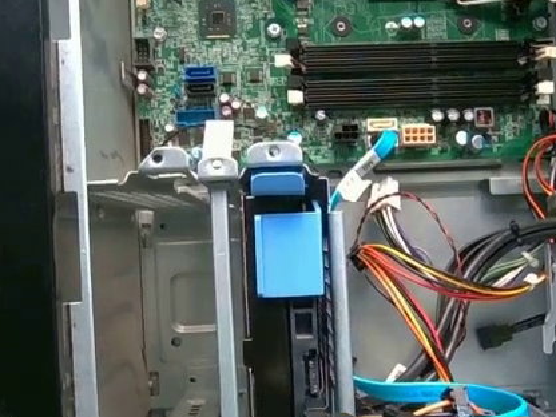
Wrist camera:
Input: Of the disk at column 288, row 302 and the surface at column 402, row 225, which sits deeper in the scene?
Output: The surface at column 402, row 225 is further.
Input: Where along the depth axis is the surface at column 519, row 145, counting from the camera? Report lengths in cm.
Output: It's roughly 30.7 cm from the lens.
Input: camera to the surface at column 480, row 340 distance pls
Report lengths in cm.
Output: Looks like 31.5 cm.
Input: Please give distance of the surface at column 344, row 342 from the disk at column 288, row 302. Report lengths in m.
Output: It comes to 0.024 m.
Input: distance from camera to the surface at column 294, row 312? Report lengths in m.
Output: About 0.168 m from the camera.
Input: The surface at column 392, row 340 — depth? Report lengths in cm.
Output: It's roughly 31.7 cm from the lens.
